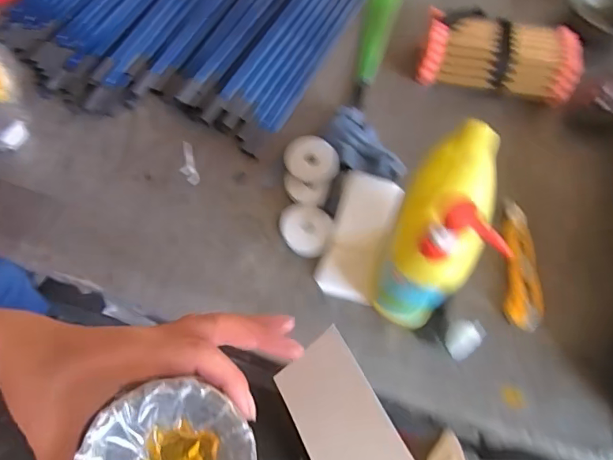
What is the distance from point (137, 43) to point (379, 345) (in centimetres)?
58.4

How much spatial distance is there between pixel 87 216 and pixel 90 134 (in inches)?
5.29

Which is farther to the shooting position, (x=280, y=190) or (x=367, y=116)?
(x=367, y=116)

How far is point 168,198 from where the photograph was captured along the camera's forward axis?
2.005ft

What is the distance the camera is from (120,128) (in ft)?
2.162

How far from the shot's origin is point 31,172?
2.046ft

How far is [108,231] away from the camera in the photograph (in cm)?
58.9

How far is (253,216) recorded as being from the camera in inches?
23.77

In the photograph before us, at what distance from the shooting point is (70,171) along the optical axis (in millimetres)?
626

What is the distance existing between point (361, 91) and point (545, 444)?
1.706ft

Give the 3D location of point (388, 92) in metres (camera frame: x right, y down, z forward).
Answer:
(0.124, -0.208, 0.696)

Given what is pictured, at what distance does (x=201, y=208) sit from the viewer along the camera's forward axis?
0.606 meters

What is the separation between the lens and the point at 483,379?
0.524 m

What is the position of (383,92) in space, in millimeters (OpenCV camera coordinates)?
(117, -208, 696)

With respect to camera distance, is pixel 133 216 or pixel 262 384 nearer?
pixel 133 216

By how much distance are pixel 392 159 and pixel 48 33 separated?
0.576 metres

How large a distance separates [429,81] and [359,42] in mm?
147

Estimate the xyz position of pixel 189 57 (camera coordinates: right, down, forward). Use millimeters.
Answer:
(-180, -266, 706)

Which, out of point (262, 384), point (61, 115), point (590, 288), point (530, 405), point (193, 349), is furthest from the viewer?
point (262, 384)

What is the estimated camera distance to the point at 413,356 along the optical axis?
53.4 centimetres

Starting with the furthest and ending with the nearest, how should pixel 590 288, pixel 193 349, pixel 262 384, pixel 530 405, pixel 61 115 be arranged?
pixel 262 384, pixel 61 115, pixel 590 288, pixel 530 405, pixel 193 349

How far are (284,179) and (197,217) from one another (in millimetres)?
128

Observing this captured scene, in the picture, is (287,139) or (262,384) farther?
(262,384)
